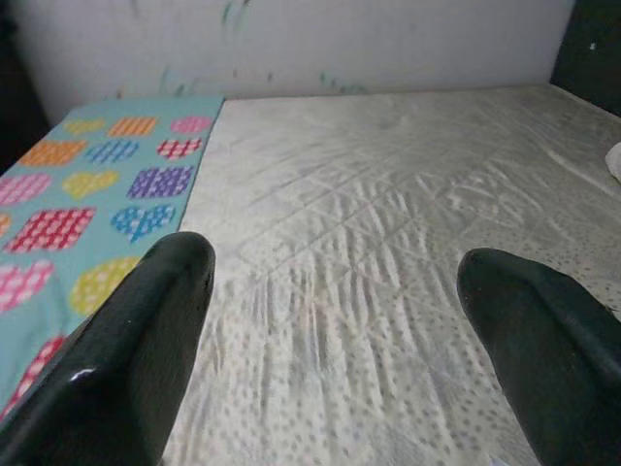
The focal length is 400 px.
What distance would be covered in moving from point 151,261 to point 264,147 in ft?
3.304

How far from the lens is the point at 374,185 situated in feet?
2.910

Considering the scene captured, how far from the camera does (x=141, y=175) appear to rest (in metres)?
0.933

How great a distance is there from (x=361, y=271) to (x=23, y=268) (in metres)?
0.575

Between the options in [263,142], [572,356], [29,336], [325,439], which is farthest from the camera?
[263,142]

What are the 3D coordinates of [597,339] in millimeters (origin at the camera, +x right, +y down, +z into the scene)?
(44, 16, 61)

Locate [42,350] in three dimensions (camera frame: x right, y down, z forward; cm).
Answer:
(-37.1, 15.8, 54.5)

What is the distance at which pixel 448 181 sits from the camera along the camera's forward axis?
0.901 m

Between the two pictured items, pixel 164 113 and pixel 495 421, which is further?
pixel 164 113

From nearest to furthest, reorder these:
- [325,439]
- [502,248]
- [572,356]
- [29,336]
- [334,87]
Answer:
[572,356], [325,439], [29,336], [502,248], [334,87]

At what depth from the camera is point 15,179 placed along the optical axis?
91.4cm

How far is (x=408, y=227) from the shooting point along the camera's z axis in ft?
2.488

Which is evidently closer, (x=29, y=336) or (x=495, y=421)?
(x=495, y=421)

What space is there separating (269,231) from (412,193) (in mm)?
325

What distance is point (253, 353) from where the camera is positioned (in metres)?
0.537

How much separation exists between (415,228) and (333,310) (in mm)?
261

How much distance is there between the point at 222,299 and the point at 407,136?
0.727 meters

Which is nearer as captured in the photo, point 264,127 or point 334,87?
point 264,127

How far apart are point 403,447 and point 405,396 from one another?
0.197 ft

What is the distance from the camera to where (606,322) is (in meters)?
0.064

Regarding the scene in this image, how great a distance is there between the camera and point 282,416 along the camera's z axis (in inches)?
18.31

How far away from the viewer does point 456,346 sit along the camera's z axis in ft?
1.766

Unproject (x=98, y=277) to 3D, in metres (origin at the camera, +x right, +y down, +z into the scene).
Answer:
(-0.358, 0.070, 0.662)
